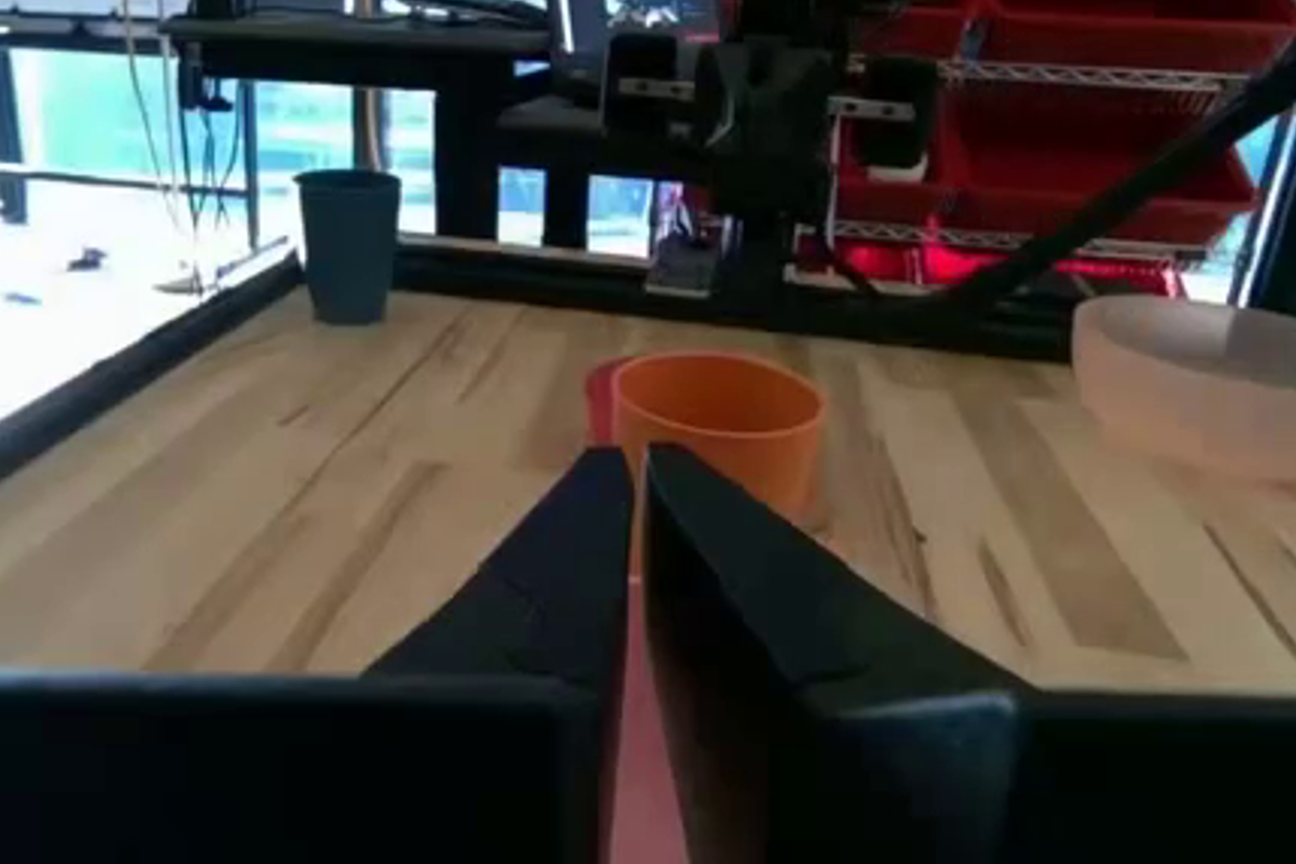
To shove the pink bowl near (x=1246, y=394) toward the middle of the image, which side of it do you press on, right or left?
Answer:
right
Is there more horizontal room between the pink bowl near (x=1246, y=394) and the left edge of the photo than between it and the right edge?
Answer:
yes
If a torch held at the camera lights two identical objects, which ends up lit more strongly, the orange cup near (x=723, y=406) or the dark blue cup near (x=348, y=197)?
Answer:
the orange cup
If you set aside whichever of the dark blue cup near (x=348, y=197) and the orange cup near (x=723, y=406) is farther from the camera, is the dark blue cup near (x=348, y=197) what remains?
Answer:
no
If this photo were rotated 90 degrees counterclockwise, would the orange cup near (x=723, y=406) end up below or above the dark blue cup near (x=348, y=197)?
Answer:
above
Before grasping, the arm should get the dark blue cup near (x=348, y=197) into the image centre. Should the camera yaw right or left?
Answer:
left
